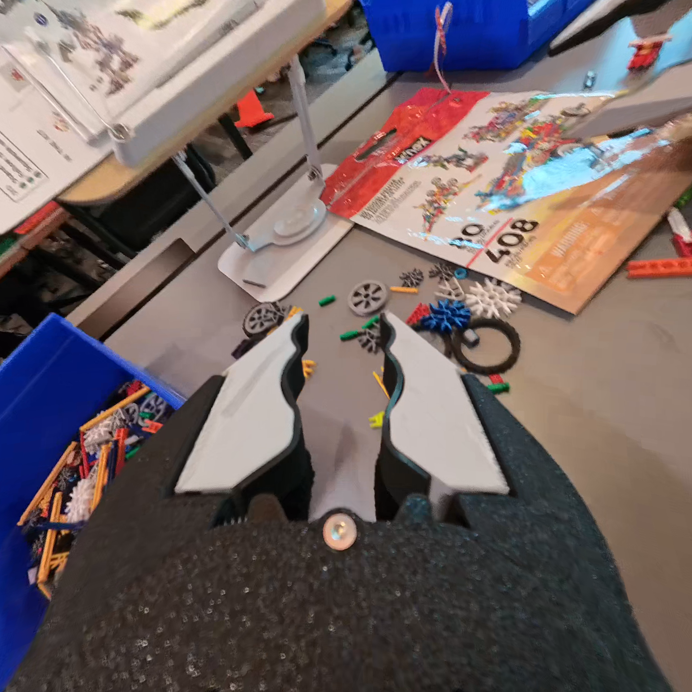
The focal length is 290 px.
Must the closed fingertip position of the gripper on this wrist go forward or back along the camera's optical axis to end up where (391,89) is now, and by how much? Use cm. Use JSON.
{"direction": "forward", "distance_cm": 33.7}

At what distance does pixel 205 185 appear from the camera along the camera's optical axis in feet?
4.01

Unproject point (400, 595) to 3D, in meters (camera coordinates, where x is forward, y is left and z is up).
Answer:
(0.044, -0.008, -0.038)

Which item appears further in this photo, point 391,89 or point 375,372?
point 391,89

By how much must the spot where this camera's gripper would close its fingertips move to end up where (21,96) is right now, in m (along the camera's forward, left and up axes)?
(0.060, 0.236, 0.166)

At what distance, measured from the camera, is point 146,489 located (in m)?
0.06

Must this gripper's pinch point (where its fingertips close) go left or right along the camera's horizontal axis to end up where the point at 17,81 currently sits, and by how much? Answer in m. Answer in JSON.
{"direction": "left", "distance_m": 0.239}

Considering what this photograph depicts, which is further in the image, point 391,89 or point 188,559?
point 391,89

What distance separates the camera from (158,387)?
169 mm

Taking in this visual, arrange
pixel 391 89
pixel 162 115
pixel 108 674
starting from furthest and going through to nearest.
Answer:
pixel 391 89, pixel 162 115, pixel 108 674

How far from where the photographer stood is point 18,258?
48.23 inches

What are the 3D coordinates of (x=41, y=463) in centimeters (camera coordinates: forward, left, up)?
(30.8, 32.4, -12.5)

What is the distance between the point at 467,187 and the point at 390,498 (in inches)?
11.68

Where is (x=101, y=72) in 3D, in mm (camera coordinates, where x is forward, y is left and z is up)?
(211, 178, 199)

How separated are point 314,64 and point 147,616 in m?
4.43

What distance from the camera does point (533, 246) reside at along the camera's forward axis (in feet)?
0.72

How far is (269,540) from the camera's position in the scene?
5.0 centimetres

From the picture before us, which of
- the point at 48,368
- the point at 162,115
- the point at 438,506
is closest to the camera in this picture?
the point at 438,506

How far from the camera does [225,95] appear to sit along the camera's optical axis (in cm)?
23.5

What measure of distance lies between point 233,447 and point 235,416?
10 millimetres

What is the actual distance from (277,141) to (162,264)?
32.7cm

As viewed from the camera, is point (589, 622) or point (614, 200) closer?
point (589, 622)

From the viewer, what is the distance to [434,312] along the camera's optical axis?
0.24 metres

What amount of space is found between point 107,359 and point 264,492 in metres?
0.37

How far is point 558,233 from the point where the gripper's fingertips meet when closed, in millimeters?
186

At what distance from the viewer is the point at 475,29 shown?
1.220 feet

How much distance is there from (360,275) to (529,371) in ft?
0.58
